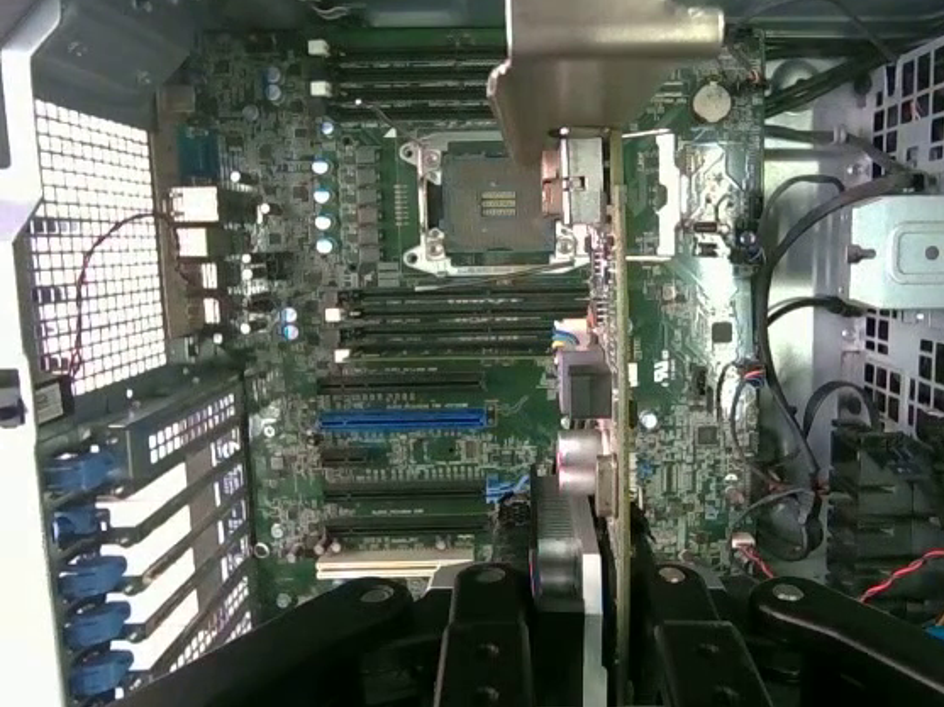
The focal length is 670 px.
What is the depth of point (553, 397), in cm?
36.9
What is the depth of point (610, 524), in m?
0.120
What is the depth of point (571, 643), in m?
0.105
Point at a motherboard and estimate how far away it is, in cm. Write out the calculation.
Position in the image: (419, 317)
Edge pixels: (199, 325), (749, 305)
Size in pixels = sqrt((749 - 199)^2 + (325 - 305)^2) = 550 px
Physical size ≈ 29.4 cm
Depth = focal length * physical size / size in pixels = 670 * 29.4 / 550 = 35.8 cm
